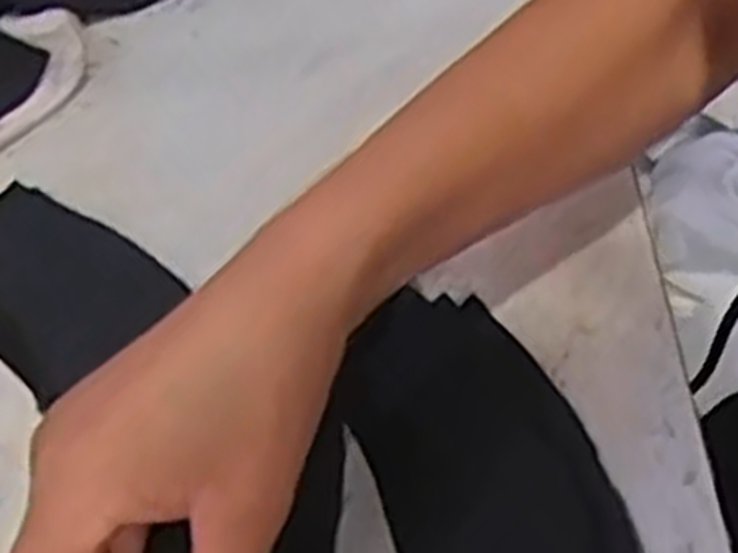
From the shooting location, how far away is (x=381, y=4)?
21.29 inches

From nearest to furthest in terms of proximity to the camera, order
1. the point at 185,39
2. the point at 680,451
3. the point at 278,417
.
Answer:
the point at 278,417, the point at 680,451, the point at 185,39

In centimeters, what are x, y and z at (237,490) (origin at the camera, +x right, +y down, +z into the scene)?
(-3.3, 5.5, 31.6)

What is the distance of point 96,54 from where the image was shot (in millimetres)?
534

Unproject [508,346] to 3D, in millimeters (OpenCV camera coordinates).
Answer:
(49, 24, 422)

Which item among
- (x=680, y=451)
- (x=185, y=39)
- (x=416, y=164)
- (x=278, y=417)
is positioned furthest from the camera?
(x=185, y=39)

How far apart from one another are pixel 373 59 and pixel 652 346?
7.41 inches

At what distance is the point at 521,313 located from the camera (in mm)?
431

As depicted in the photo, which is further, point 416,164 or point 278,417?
point 416,164

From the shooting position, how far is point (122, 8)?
1.807ft

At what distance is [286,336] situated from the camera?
12.56 inches

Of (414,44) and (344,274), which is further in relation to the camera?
(414,44)

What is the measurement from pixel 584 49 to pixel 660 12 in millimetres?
31

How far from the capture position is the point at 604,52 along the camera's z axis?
37.9 cm

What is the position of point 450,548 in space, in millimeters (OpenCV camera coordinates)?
(25, 85, 380)

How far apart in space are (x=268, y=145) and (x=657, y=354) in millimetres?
183

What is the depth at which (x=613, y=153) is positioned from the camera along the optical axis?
40.0 cm

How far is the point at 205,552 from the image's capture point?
31.8 cm

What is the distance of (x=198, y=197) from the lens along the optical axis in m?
0.48

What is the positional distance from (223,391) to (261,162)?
0.645 ft

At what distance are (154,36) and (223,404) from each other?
10.95 inches

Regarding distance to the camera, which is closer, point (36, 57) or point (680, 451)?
point (680, 451)

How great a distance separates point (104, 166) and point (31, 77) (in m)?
0.06
